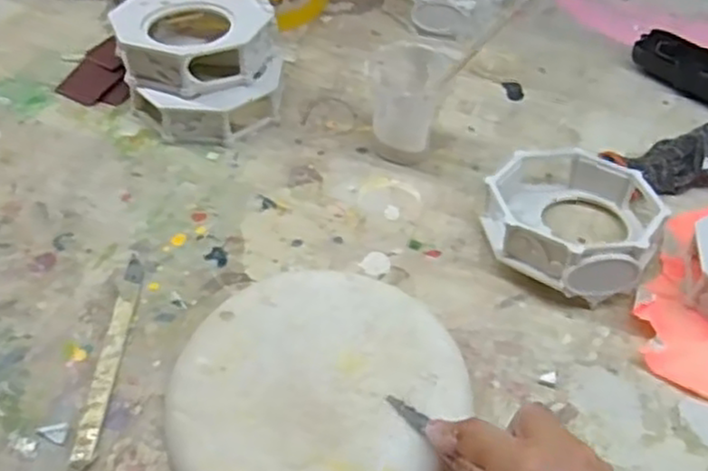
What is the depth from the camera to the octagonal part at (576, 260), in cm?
50.3
